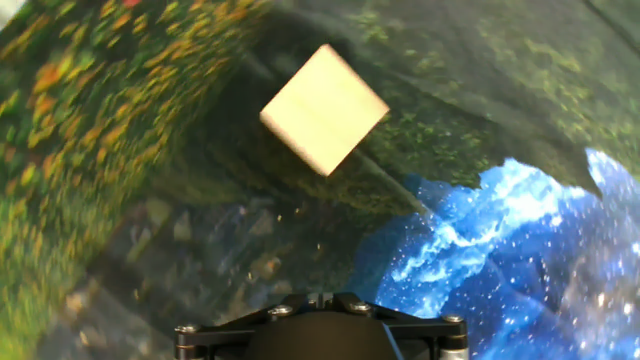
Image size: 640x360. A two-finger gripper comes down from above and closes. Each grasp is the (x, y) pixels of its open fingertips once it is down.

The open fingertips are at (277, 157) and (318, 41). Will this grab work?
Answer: Yes

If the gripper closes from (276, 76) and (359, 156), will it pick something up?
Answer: Yes

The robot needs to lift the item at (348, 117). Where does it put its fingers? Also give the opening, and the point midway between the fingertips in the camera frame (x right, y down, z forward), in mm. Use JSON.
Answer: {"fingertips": [[278, 75], [361, 154]], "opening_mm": 84, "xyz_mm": [-2, -52, 330]}

